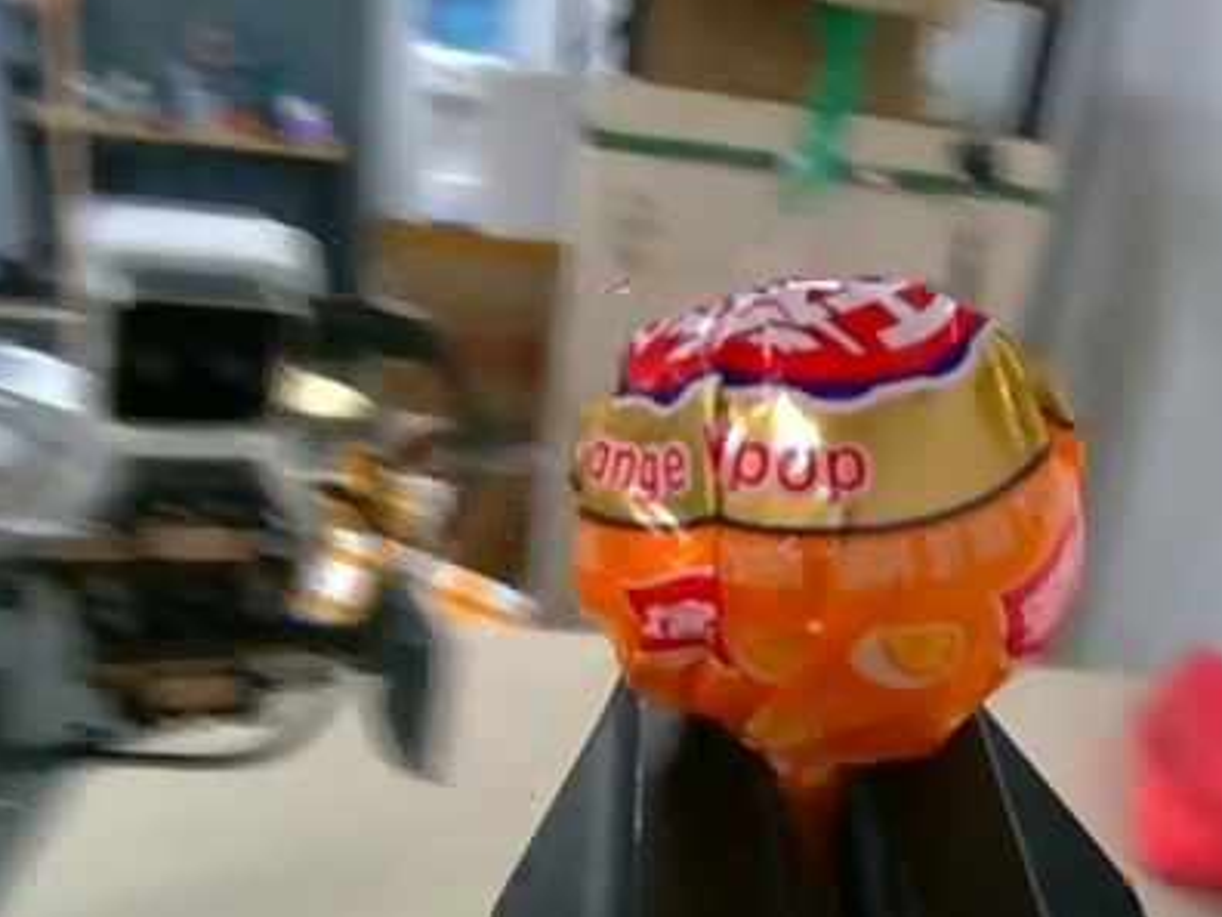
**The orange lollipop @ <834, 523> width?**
About 2.8 cm.

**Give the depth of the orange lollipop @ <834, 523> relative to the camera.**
About 6.2 cm.

